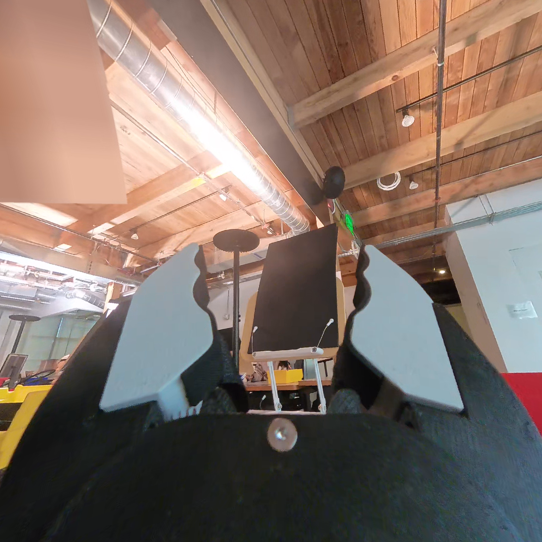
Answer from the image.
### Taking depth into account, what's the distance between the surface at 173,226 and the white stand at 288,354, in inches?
187.2 inches

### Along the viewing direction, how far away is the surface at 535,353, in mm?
3375 millimetres

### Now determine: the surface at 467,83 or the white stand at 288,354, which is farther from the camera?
the surface at 467,83

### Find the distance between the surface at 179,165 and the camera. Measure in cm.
343.9 centimetres

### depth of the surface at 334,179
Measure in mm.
3074 millimetres

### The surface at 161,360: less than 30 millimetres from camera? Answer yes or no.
no

